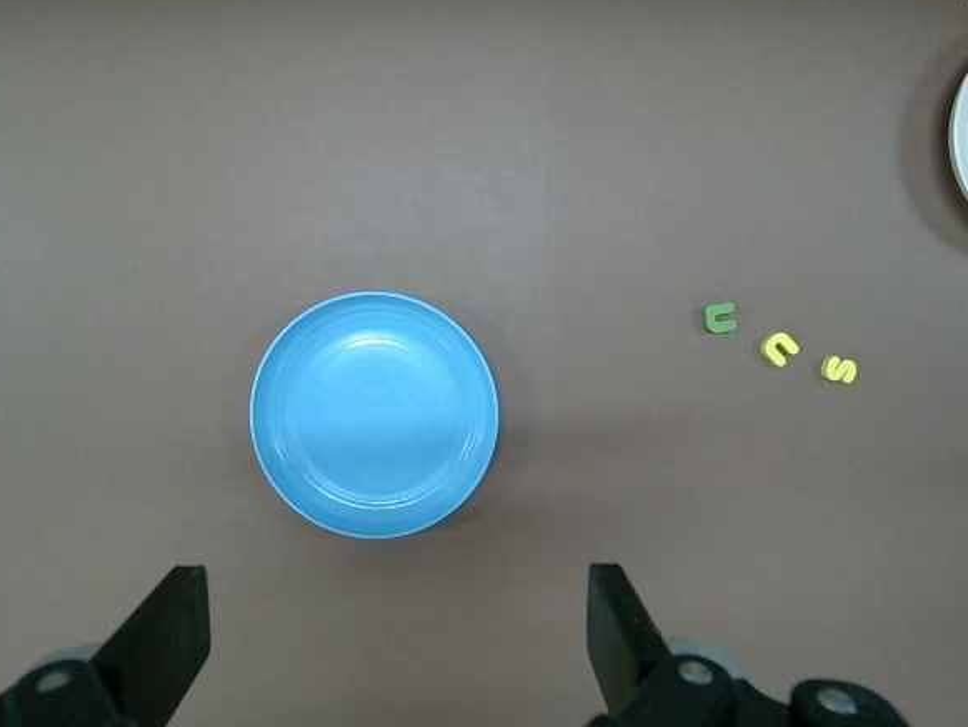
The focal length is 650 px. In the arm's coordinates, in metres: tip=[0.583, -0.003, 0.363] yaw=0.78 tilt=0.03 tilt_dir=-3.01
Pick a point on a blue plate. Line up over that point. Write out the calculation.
Blue plate: pixel (374, 402)
Going straight down, the gripper lands at: (440, 379)
Error right in the picture ~ -0.054 m
Error up in the picture ~ -0.018 m
Picture right, in the arm's axes = (cos(yaw), sin(yaw)) = (cos(0.78), sin(0.78)) = (0.711, 0.703)
Picture up, in the arm's axes = (-sin(yaw), cos(yaw)) = (-0.703, 0.711)
Move = error right * picture right + error up * picture up = -0.054 * (0.711, 0.703) + (-0.018) * (-0.703, 0.711) = (-0.026, -0.051) m
New position = tip + move = (0.583, -0.003) + (-0.026, -0.051) = (0.557, -0.054) m
Length of the move = sqrt((-0.026)**2 + (-0.051)**2) = 0.057 m
Already lined up (within 0.02 m)? 0.057 >= 0.02, so no
